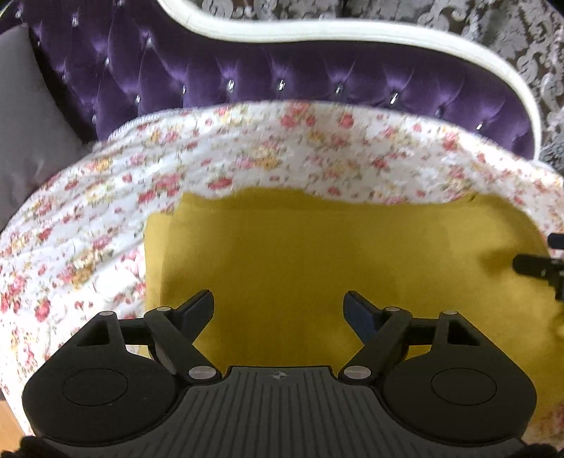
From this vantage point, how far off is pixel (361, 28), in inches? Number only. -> 12.7
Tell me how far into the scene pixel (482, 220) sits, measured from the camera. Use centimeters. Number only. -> 20.9
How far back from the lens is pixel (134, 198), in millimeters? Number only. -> 262
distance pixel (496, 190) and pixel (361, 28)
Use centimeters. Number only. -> 33.2
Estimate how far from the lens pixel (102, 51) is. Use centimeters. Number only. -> 32.3
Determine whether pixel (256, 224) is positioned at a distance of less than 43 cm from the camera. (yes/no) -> yes
